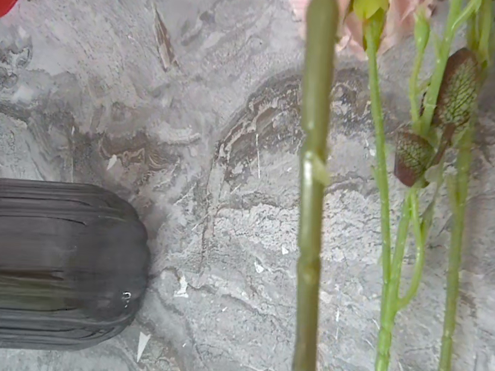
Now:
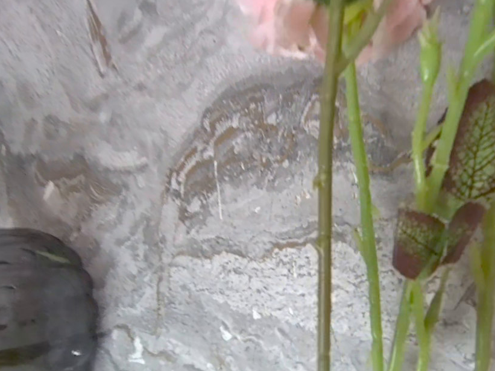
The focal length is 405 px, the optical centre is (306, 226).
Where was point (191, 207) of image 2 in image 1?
[235, 170]
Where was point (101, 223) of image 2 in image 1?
[157, 186]
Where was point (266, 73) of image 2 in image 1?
[300, 67]
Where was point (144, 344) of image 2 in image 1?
[188, 281]
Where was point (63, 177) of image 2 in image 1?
[125, 151]
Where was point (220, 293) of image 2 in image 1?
[255, 235]
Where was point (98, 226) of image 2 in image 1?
[154, 189]
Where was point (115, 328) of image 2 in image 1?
[164, 270]
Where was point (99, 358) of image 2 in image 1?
[148, 296]
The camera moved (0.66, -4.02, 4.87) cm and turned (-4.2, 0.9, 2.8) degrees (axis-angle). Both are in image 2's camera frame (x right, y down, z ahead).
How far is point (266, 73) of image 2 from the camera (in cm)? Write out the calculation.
Match in image 1: (300, 67)
Lens distortion: small, but non-square pixels can throw off triangulation
Depth ≈ 18.5 cm
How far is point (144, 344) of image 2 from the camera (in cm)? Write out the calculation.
Match in image 1: (188, 281)
Lens distortion: small, but non-square pixels can throw off triangulation
Depth ≈ 21.3 cm
